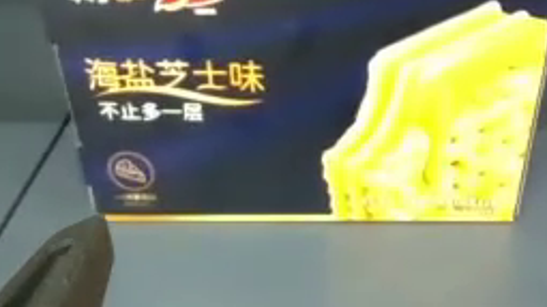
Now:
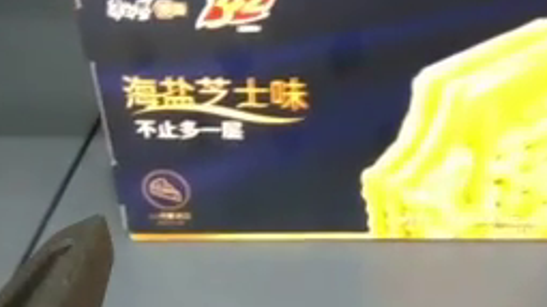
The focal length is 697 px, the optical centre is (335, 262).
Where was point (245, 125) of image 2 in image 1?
[205, 107]
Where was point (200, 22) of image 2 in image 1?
[158, 5]
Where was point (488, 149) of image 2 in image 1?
[443, 131]
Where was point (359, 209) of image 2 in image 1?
[321, 191]
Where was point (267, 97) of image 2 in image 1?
[225, 79]
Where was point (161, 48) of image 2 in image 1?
[121, 30]
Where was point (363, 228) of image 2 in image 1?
[326, 210]
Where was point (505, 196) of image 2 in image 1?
[462, 178]
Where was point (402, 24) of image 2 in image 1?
[354, 7]
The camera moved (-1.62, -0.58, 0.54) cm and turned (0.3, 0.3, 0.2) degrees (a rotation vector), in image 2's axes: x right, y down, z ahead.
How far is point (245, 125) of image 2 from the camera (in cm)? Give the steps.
In image 1: (205, 107)
Lens distortion: small
Without the rotation = (205, 107) rotated by (-0.3, -0.3, -0.2) degrees = (201, 111)
Shift in x = 201 - 245 = -44 px
Pixels from centre = 201 - 335 = -134 px
Depth = (focal length * move right - pixels from centre * move ahead) / shift = (697 * (-1.62) - (-134) * 0.54) / (-44) = (-1129.14 - (-72.36)) / (-44) = -1056.78 / (-44) = 24.0 cm
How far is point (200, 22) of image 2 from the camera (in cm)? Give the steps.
In image 1: (158, 5)
Lens distortion: small
Without the rotation = (158, 5) rotated by (-0.3, -0.3, -0.2) degrees = (154, 9)
Shift in x = 154 - 200 = -46 px
Pixels from centre = 154 - 335 = -181 px
Depth = (focal length * move right - pixels from centre * move ahead) / shift = (697 * (-1.62) - (-181) * 0.54) / (-46) = (-1129.14 - (-97.74)) / (-46) = -1031.4 / (-46) = 22.4 cm
